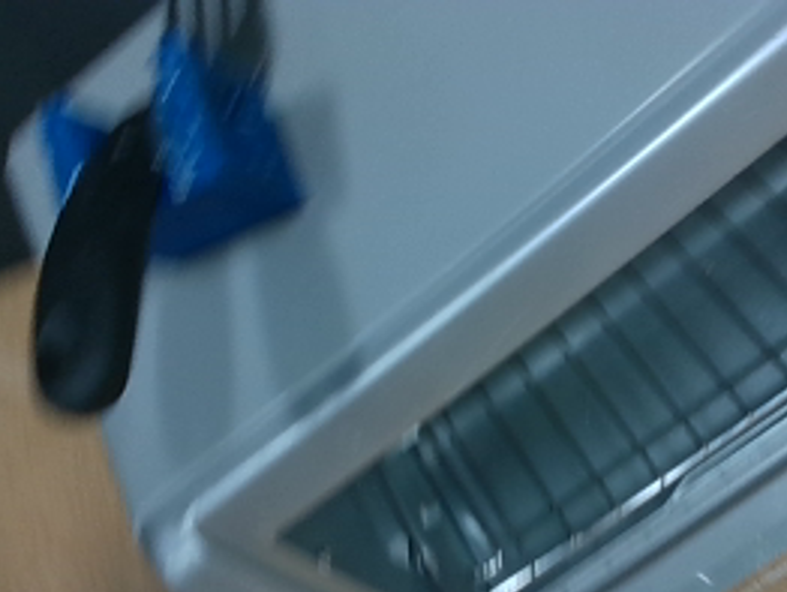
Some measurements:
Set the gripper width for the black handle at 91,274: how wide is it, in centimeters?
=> roughly 2.0cm
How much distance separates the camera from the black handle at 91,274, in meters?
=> It's 0.192m away.
